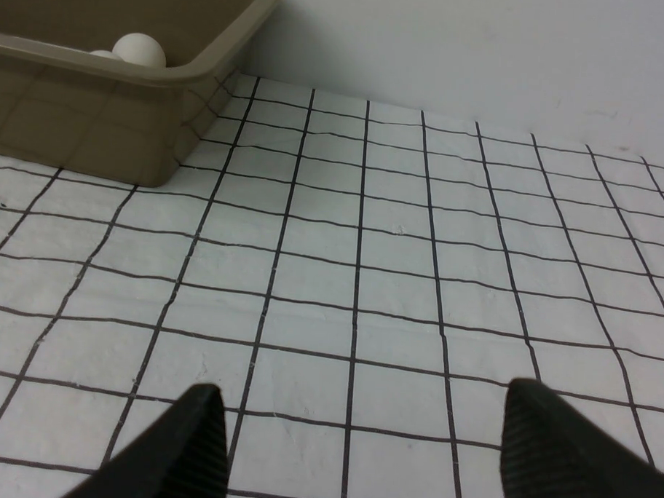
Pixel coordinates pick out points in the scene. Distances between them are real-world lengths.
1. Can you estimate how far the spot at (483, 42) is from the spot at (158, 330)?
36.5 cm
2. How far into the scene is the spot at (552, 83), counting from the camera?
Estimated at 55.2 cm.
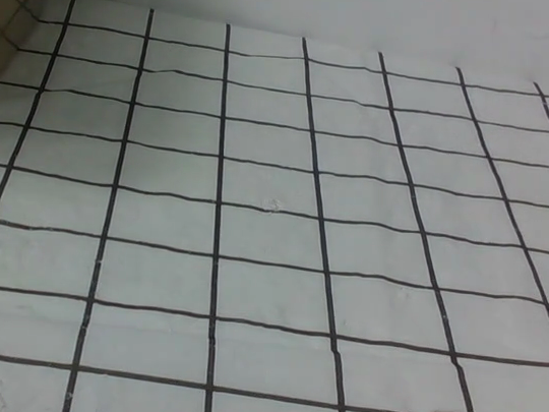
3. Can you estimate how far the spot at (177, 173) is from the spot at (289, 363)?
12.9 cm
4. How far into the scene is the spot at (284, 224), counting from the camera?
Estimated at 42.0 cm.
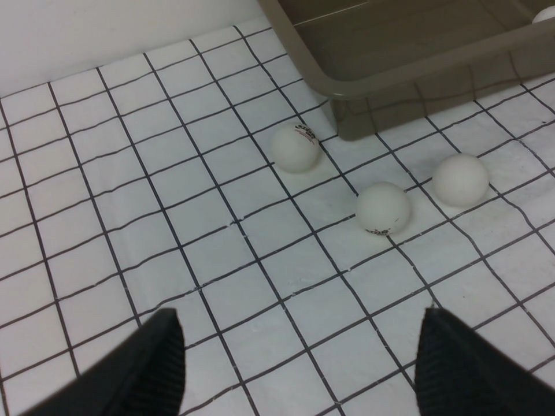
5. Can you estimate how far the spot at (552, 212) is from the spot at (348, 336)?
18.8 cm
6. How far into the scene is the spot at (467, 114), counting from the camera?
Estimated at 46.0 cm.
